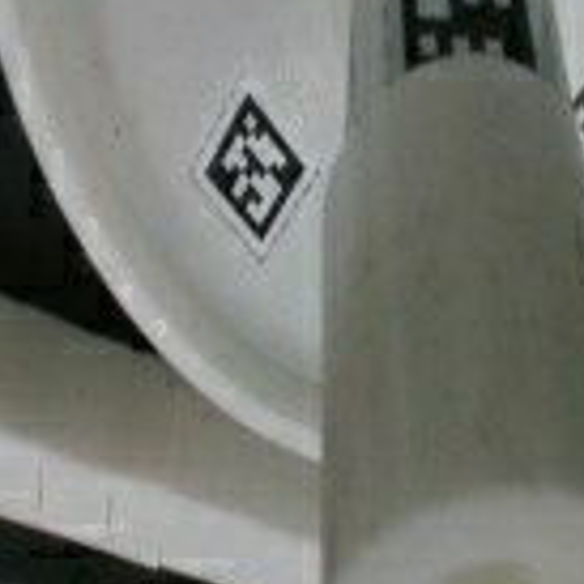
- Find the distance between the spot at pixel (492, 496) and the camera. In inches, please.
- 2.7 in
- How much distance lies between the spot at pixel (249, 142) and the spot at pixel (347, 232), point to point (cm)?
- 9.1 cm
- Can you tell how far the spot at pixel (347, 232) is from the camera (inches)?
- 3.7 in
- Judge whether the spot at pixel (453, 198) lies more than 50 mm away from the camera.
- yes
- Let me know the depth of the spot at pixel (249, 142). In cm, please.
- 18.0 cm
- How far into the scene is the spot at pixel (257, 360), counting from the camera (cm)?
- 20.0 cm
